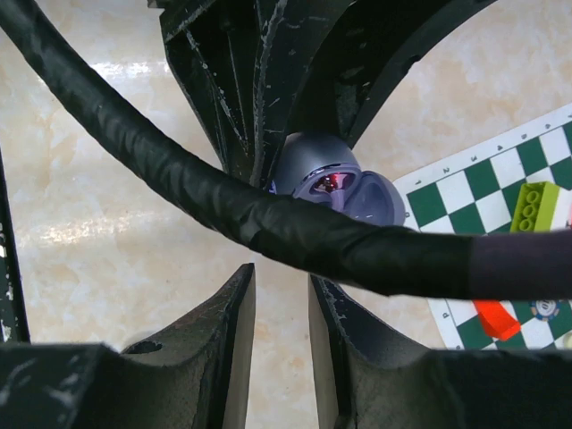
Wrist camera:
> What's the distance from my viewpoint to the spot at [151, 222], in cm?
32.6 centimetres
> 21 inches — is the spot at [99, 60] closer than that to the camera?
Yes
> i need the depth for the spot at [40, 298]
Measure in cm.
30.4 centimetres
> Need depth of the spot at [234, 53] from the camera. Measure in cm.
13.7 centimetres
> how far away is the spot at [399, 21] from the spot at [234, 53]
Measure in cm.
5.6 centimetres
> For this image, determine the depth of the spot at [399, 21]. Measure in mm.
120 millimetres
